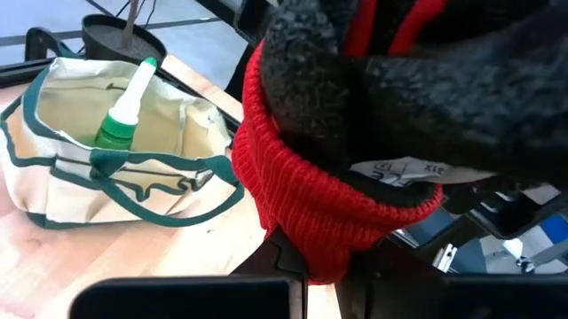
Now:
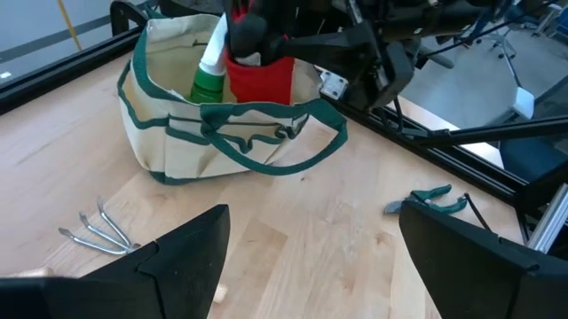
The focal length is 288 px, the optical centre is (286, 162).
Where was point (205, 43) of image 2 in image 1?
[123, 88]
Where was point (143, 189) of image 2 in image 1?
[13, 232]
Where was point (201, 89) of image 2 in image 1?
[106, 133]
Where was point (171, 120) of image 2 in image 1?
[58, 161]
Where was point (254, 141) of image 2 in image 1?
[153, 190]
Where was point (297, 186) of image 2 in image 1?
[203, 238]
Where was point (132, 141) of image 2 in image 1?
[8, 178]
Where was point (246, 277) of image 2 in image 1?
out of view
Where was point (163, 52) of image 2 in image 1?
[70, 90]
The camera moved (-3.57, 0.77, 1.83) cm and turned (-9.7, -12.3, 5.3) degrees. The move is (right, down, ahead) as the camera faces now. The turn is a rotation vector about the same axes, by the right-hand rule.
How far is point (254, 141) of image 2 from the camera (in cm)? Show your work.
Match in image 1: (153, 190)
Lens distortion: small
Without the rotation = (153, 190) rotated by (9.7, 12.3, -5.3) degrees = (223, 149)
Shift in x = 223 - 254 = -31 px
Pixels from centre = 223 - 286 = -63 px
Depth = (focal length × move right - pixels from centre × move ahead) / shift = (288 × (-3.57) - (-63) × 1.83) / (-31) = (-1028.16 - (-115.29)) / (-31) = -912.87 / (-31) = 29.4 cm
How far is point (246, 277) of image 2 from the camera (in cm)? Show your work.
Match in image 1: out of view, so can't triangulate
Depth by eye ≈ 29.5 cm
